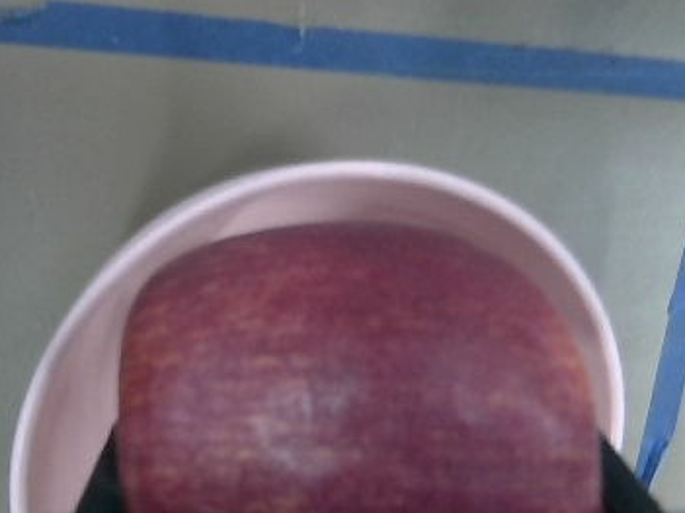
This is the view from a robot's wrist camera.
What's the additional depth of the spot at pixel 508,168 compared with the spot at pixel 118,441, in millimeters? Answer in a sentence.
I'd say 99 mm.
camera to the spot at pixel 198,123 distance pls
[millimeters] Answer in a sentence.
I'd estimate 203 mm.
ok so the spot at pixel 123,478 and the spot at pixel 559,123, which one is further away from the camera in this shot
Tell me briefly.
The spot at pixel 559,123.
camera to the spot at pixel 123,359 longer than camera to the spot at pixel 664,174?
no
